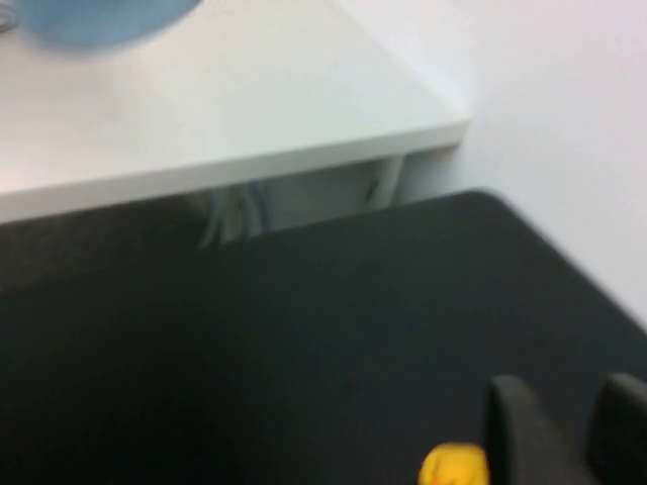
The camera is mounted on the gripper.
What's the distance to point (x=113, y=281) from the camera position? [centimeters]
about 48.1 cm

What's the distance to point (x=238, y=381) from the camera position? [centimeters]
about 43.5 cm

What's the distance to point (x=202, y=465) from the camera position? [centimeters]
about 38.7 cm

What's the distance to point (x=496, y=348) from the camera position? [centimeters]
about 49.6 cm

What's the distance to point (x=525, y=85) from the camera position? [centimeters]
about 62.2 cm

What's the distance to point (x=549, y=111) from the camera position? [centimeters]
about 60.1 cm

